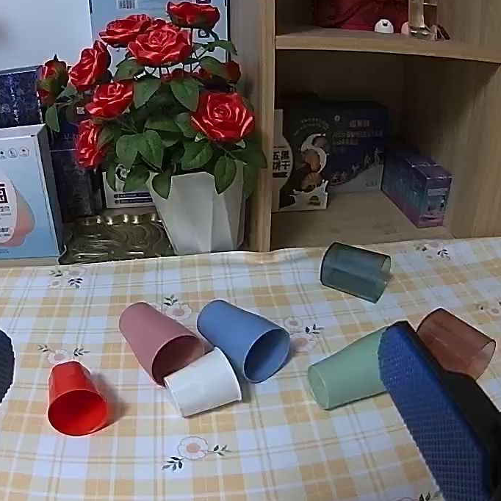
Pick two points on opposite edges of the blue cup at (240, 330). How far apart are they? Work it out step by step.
Actual size ≈ 11.8 cm
Opposite edges: (211, 301), (279, 369)
Size in the image = √((279 - 211)² + (369 - 301)²) = 96 px
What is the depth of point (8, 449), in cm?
40.6
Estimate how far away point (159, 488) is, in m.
0.37
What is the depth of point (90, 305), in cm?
64.6
